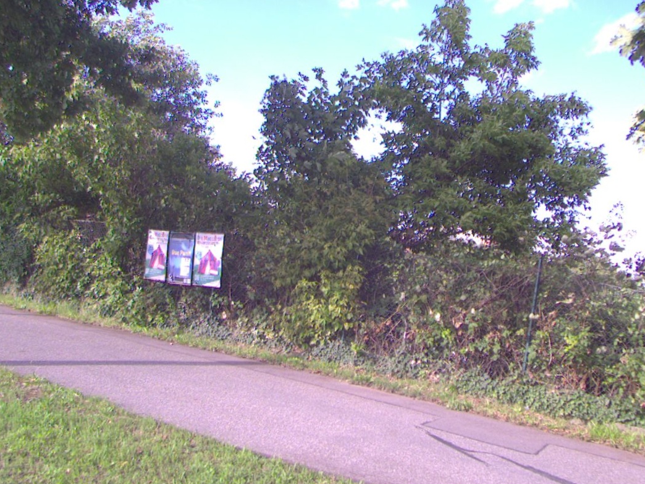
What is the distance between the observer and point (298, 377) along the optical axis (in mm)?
7917

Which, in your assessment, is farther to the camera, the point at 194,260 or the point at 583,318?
the point at 194,260

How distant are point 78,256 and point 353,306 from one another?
6.32 meters

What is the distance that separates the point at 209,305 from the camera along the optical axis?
1087cm

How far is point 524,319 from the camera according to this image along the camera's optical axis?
7.47 meters

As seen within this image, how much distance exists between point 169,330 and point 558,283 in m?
6.44

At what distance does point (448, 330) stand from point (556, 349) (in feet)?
5.01

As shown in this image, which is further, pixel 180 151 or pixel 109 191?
pixel 109 191

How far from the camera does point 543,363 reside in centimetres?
711

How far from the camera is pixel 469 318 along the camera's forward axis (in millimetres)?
7520

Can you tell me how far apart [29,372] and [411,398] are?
4401mm

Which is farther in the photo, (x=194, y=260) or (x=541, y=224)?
(x=194, y=260)

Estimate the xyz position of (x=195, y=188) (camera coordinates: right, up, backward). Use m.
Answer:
(-2.20, 0.88, -10.96)

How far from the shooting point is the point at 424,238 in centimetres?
906

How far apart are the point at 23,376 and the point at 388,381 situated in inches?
169

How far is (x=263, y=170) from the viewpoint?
1043cm

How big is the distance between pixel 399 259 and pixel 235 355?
2.86 meters

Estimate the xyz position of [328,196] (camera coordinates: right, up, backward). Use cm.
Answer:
(12, 71, -1014)

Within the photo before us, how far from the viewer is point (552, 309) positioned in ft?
25.1

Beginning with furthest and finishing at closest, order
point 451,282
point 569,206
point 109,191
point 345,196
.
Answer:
point 109,191 → point 345,196 → point 569,206 → point 451,282

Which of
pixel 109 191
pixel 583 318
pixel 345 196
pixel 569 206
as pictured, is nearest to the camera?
pixel 583 318

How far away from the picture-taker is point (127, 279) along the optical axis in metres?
11.6

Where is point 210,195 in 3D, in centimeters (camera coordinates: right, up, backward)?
(-200, 79, -1128)
